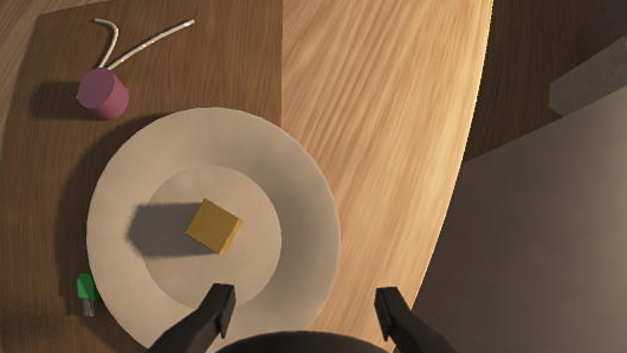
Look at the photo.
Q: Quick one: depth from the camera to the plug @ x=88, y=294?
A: Approximately 8.2 inches.
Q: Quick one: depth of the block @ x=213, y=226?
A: Approximately 8.3 inches.
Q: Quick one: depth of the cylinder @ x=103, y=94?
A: Approximately 8.7 inches.
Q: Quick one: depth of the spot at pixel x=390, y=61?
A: Approximately 11.4 inches.
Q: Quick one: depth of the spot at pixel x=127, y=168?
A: Approximately 9.0 inches.
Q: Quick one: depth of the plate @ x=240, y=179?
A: Approximately 9.7 inches.
